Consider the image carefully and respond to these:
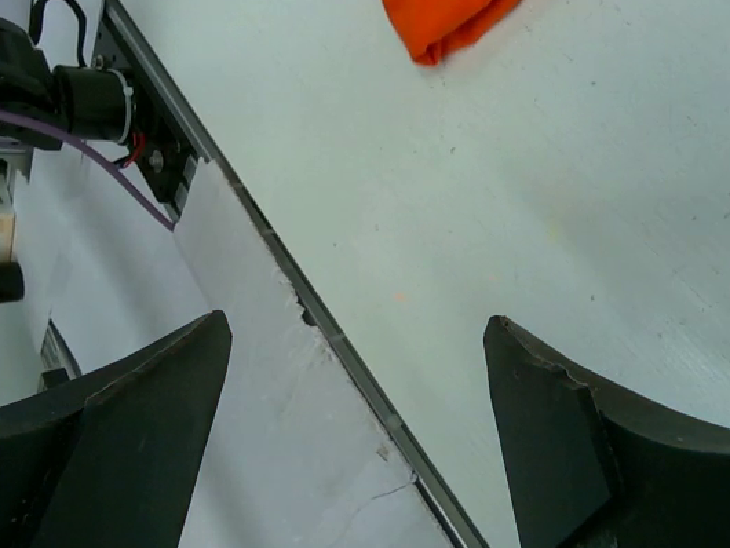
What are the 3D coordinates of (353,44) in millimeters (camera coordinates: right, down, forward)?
(-7, -128, 298)

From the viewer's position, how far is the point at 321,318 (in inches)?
13.69

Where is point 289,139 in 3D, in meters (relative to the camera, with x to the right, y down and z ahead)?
(-0.048, -0.087, 0.349)

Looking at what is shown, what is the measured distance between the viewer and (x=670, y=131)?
0.627 ft

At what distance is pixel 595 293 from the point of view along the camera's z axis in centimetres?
21.9

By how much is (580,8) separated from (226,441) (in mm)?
415

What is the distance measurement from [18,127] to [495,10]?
0.371m

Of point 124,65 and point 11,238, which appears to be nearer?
point 124,65

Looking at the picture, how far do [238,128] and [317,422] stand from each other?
0.213 m

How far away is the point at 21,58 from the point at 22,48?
12 mm

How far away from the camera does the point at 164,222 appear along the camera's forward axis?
0.481 metres

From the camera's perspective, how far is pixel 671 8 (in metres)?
0.185

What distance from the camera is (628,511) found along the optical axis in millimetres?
67

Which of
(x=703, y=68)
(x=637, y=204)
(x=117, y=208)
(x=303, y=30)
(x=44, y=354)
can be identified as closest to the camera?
(x=703, y=68)

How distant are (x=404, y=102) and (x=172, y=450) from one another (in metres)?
0.217

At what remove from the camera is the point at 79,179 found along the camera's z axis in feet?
2.141

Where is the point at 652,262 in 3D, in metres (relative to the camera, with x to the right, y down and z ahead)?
(0.110, -0.004, 0.202)

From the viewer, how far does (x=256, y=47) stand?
0.361 m

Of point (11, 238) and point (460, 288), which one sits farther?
point (11, 238)

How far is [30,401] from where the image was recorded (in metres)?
0.087

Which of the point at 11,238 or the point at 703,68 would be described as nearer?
the point at 703,68

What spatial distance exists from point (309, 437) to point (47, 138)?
0.319 metres

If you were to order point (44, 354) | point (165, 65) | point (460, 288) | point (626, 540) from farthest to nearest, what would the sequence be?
1. point (44, 354)
2. point (165, 65)
3. point (460, 288)
4. point (626, 540)
